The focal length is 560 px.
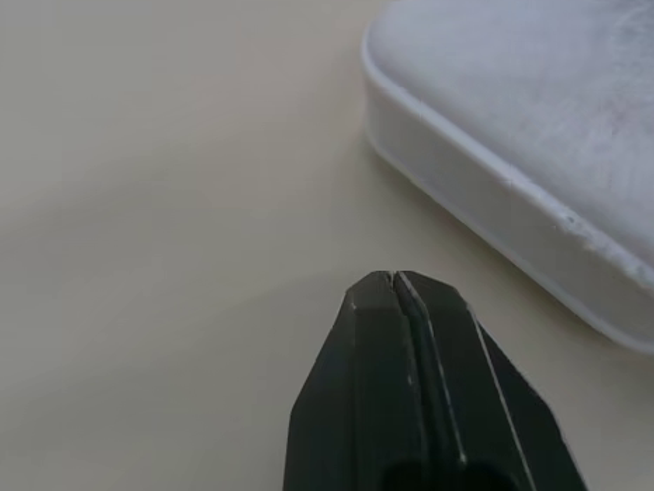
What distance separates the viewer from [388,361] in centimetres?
6.4

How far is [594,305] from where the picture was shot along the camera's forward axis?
10.1 centimetres

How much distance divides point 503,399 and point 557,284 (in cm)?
5.0

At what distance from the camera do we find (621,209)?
0.09 metres

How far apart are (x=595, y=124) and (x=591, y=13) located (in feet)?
0.09

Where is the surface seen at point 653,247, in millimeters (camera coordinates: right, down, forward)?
(51, 0, 85)

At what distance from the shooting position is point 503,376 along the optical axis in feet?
0.21

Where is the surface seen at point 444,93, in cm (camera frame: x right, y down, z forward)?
(2.2, -2.8, 10.2)

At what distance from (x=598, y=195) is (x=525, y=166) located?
0.01 m

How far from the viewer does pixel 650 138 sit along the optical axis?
0.300ft

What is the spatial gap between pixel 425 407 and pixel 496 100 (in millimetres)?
62

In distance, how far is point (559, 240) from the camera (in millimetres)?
95

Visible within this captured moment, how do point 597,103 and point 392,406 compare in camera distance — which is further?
point 597,103

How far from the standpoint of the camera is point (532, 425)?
0.197 feet

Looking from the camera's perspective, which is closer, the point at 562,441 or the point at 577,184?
the point at 562,441

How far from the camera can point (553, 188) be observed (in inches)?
3.62

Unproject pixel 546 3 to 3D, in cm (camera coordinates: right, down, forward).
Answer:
(4.3, -4.8, 10.8)

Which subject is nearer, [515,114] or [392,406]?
[392,406]

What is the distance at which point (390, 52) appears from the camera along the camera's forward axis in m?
0.11
